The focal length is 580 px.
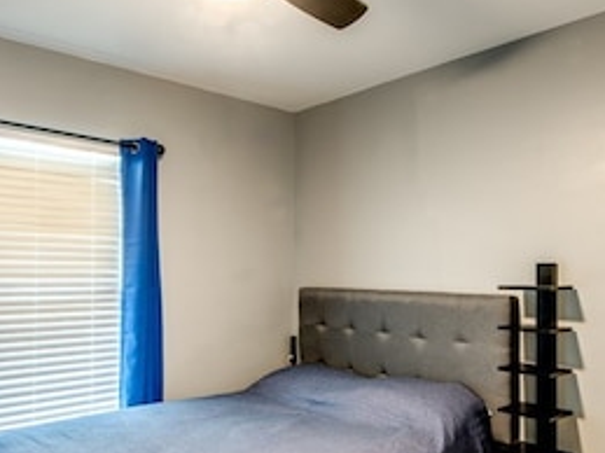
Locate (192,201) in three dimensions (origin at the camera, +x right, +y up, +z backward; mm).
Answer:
(-659, 132, -3512)

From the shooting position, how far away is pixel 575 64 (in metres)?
2.67

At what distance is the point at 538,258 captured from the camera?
273 centimetres

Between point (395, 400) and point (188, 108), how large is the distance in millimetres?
2068

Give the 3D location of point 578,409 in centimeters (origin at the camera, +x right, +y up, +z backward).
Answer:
(121, -82, -253)

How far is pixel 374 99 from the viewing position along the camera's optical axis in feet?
11.7

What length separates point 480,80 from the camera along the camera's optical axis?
9.94 feet

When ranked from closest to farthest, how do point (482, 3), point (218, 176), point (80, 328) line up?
point (482, 3)
point (80, 328)
point (218, 176)

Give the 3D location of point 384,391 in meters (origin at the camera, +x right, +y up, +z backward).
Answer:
(0.39, -0.80, -2.76)

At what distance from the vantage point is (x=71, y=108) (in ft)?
10.0

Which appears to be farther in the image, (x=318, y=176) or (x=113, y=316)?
(x=318, y=176)

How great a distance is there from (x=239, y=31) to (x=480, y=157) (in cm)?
134

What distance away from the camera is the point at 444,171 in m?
3.16

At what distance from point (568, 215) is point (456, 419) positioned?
3.41 feet

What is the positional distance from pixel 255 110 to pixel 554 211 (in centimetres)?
200

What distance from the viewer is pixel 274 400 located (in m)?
3.08

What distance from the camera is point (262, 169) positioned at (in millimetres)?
3879

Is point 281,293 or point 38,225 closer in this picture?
point 38,225

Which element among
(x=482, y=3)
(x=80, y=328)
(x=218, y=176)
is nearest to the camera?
(x=482, y=3)

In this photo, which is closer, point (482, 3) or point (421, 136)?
point (482, 3)

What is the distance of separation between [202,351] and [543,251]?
199 cm

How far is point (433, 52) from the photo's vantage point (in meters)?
3.06

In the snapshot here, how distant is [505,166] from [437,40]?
0.70 m
